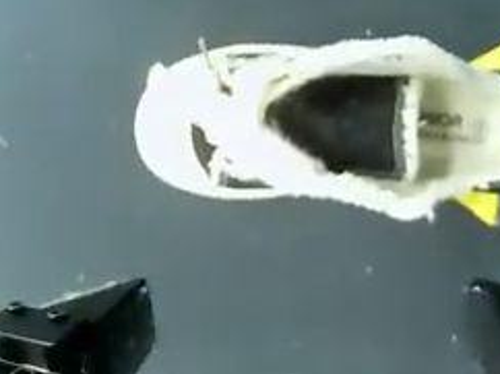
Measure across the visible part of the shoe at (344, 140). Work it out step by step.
Actual size ≈ 7.8 cm
Opposite edges: (344, 42), (344, 201)
Size in the image = 201 - 42 = 159 px
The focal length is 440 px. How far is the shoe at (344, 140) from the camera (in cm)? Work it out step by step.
Distance from the camera = focal length * actual size / size in the image = 440 * 7.8 / 159 = 21.6 cm
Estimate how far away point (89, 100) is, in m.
0.306
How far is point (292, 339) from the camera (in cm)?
29.2
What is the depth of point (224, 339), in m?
0.293
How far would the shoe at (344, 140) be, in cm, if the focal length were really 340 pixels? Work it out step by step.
Distance from the camera = focal length * actual size / size in the image = 340 * 7.8 / 159 = 16.7 cm
